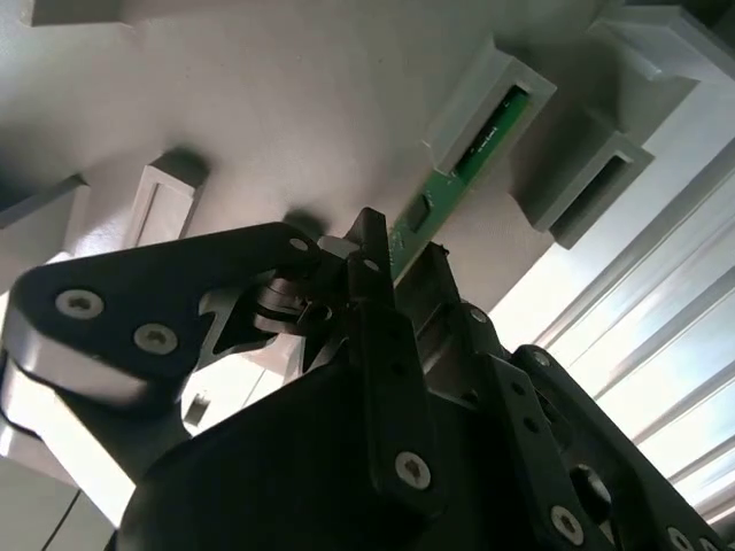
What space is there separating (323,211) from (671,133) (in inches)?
4.75

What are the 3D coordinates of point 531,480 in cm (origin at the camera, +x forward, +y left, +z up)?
(7.1, -2.6, -3.3)

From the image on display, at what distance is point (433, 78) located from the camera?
0.14m

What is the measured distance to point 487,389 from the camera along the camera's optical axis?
0.09 m

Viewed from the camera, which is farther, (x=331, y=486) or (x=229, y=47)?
(x=229, y=47)

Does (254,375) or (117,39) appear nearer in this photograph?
(117,39)

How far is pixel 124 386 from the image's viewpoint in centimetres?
6.6

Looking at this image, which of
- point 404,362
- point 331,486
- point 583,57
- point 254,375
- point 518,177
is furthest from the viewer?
point 254,375

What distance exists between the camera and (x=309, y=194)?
0.16m

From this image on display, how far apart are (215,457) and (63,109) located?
0.15m

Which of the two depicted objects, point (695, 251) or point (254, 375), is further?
point (254, 375)

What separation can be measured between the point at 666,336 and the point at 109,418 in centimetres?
21.0

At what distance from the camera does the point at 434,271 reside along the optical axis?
0.462ft

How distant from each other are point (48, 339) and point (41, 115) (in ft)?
0.42

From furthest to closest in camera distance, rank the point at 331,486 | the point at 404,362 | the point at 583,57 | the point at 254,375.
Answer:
the point at 254,375
the point at 583,57
the point at 404,362
the point at 331,486

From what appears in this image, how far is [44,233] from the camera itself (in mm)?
158

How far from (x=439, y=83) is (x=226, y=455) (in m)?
0.12

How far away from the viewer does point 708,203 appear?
0.16 metres

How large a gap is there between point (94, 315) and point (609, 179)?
5.18 inches

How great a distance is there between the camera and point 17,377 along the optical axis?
6.9 centimetres

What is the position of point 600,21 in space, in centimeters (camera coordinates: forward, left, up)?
(12.7, -6.6, 7.1)

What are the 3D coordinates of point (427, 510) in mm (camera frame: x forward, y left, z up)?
(60, -8, -32)

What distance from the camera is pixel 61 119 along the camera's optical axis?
0.15m
